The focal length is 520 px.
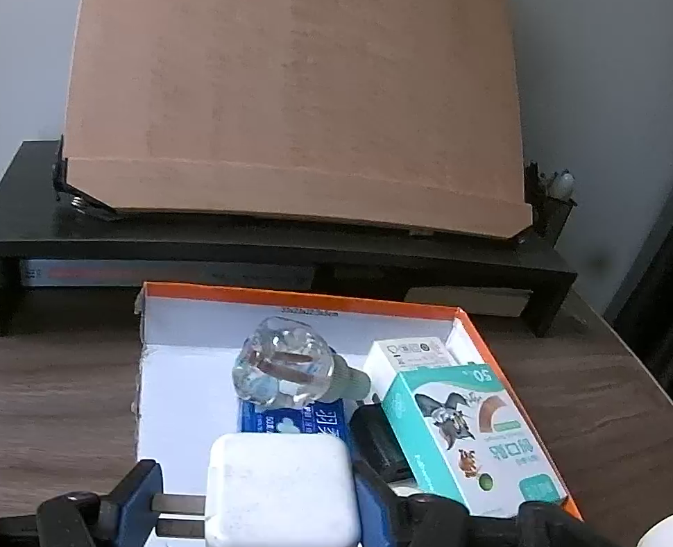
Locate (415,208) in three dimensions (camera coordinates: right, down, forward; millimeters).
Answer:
(62, -51, 397)

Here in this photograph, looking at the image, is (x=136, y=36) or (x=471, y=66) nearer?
(x=136, y=36)

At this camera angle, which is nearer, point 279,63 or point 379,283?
point 279,63

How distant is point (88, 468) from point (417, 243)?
279 millimetres

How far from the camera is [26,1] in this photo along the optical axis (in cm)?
36.2

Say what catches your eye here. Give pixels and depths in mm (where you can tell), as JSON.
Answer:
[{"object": "white charger plug", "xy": [281, 505], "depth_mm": 120}, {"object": "shallow orange-rimmed box", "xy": [180, 380], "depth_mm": 311}, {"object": "teal plaster box", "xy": [471, 434], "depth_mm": 260}, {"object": "clear glass-topped bottle", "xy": [284, 368]}, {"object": "blue tin", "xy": [290, 421], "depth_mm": 264}]

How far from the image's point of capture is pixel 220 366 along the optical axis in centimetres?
32.9

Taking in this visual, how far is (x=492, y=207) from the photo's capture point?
1.410 feet

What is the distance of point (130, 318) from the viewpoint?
1.155 ft

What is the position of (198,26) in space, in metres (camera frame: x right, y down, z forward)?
(-0.094, -0.188, 0.347)

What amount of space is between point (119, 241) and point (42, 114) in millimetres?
235

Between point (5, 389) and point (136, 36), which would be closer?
point (5, 389)

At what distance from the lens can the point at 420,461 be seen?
0.853 feet

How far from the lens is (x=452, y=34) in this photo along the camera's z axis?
438mm

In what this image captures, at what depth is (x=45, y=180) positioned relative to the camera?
0.34 metres

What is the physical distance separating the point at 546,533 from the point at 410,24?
0.43 metres

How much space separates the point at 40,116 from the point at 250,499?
0.45m

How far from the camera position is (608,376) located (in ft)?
1.54
